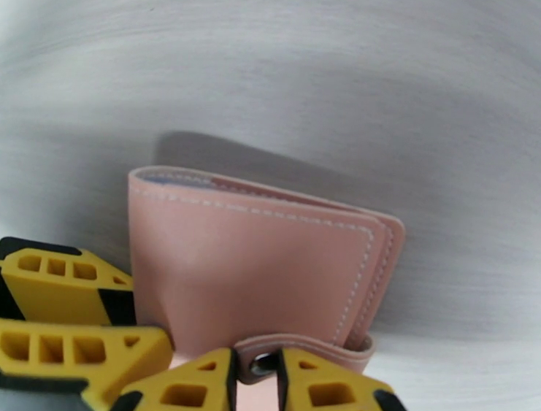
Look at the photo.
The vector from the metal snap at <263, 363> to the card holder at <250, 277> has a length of 3.1 cm.
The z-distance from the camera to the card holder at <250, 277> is 8.1 cm.
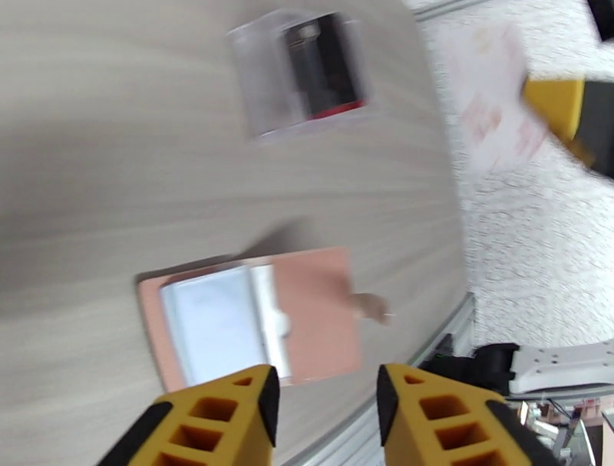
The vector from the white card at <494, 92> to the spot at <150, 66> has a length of 74.9 cm.
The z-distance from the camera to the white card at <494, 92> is 64.2 cm.
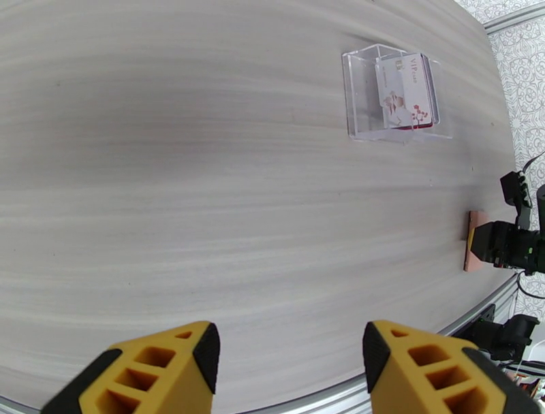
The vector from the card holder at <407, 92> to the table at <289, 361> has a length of 32.3 cm.
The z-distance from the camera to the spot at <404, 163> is 34.8 cm.
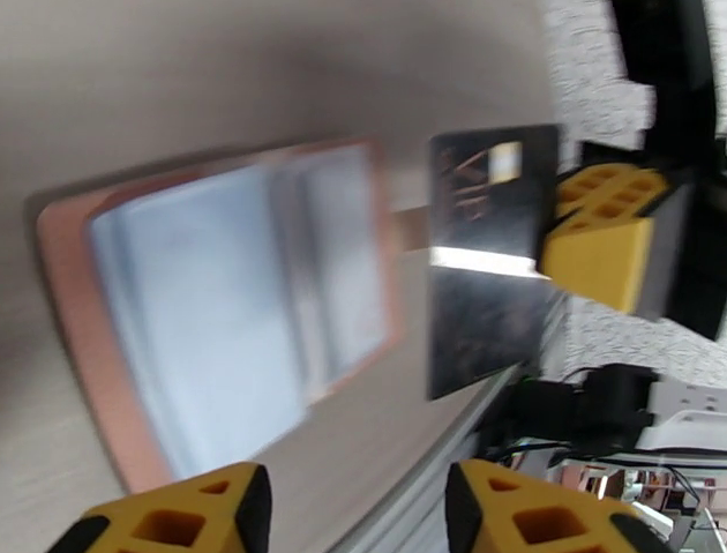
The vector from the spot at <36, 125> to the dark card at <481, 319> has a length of 14.6 cm.
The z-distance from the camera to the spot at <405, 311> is 27.6 cm.
